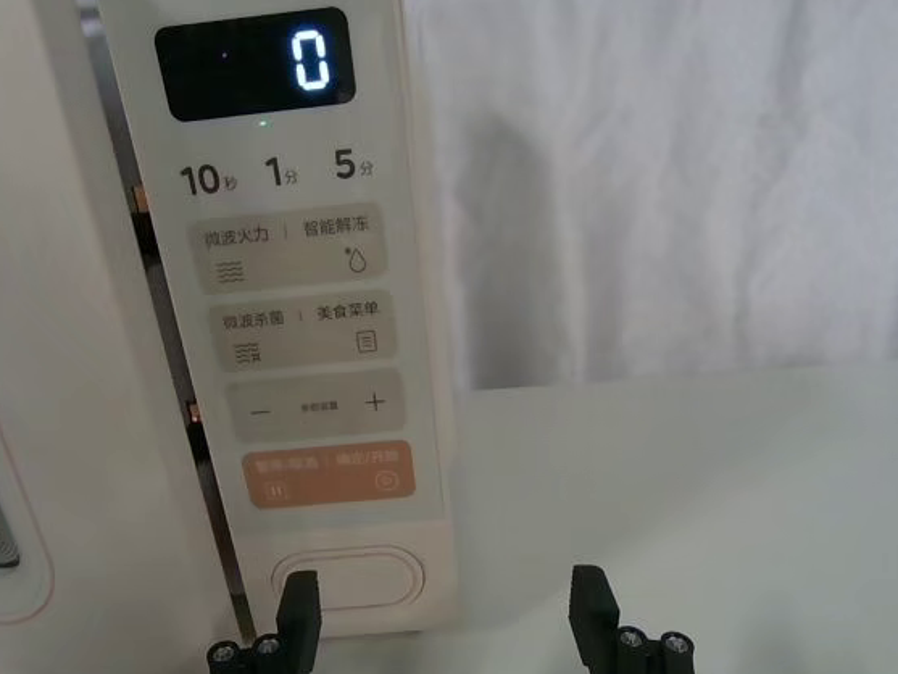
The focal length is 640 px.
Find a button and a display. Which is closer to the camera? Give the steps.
Button: pixel (368, 578), depth ≈ 23.8 cm
Display: pixel (281, 62), depth ≈ 17.1 cm
Depths: 17.1 < 23.8
Closer to the camera: display
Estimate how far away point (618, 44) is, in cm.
45.7
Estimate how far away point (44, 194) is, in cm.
15.3
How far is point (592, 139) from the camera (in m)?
0.483
